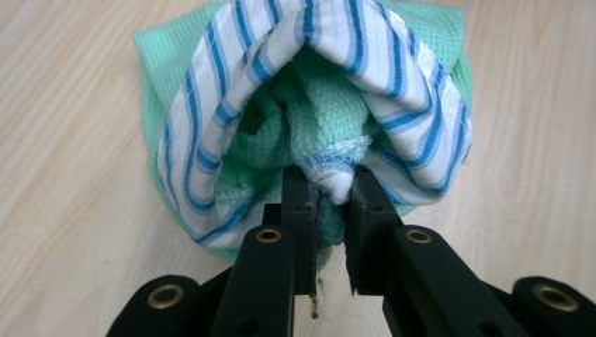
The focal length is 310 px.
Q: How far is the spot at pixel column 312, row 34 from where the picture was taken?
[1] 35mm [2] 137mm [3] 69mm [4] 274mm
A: 3
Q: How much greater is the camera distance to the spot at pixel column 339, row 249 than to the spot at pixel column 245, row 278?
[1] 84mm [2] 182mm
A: 1
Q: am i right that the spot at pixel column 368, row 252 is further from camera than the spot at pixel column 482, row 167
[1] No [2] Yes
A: 1
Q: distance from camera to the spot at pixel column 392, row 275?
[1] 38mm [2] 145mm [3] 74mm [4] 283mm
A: 3
